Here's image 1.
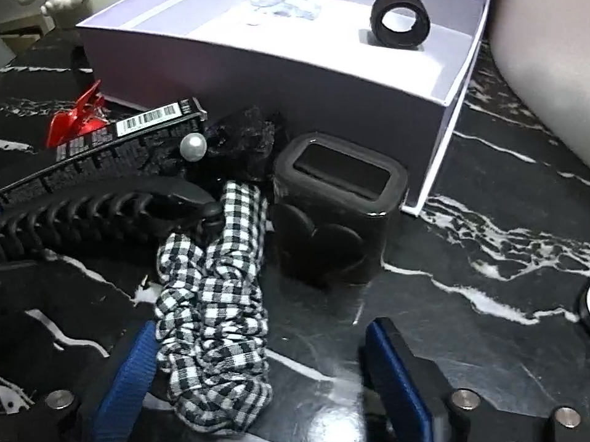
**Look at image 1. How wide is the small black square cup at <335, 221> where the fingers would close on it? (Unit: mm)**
about 39 mm

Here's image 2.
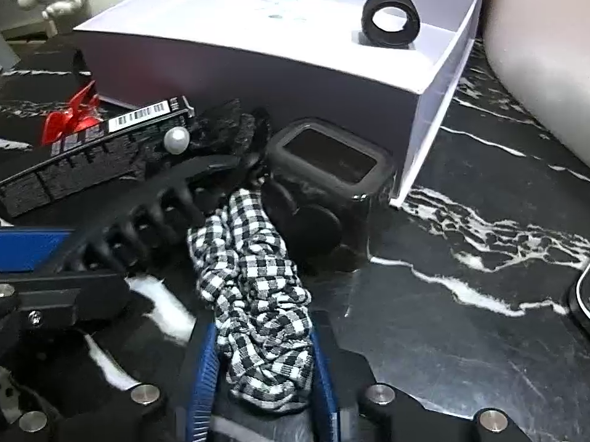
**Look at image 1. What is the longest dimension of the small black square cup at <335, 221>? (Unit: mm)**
about 55 mm

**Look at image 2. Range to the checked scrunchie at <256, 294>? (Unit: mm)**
about 121 mm

